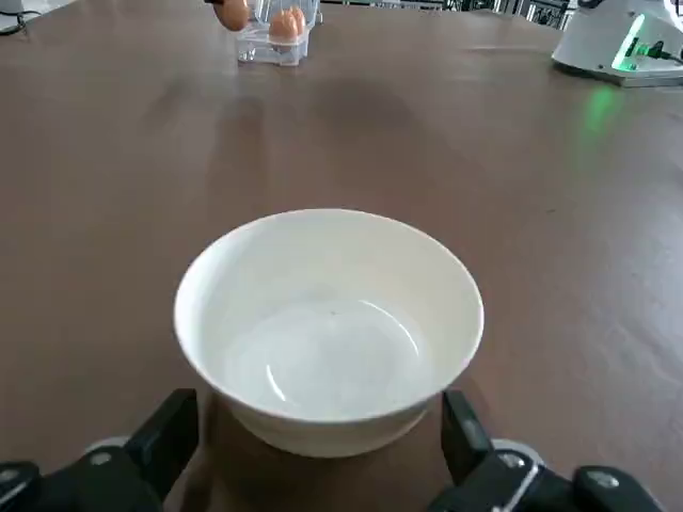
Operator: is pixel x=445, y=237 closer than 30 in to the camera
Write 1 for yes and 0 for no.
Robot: 1
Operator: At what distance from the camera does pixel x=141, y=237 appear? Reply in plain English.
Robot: The camera sees pixel x=141, y=237 at a depth of 10.4 in.
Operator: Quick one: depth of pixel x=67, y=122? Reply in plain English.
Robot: In this image, the depth of pixel x=67, y=122 is roughly 15.9 in.
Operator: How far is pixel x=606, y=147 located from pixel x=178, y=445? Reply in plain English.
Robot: The distance of pixel x=606, y=147 from pixel x=178, y=445 is about 19.3 in.
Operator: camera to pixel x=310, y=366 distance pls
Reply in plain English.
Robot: The range from the camera to pixel x=310, y=366 is 7.5 in.
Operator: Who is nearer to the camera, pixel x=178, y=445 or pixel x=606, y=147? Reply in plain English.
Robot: Weighing pixel x=178, y=445 against pixel x=606, y=147 for camera distance, the nearer is pixel x=178, y=445.
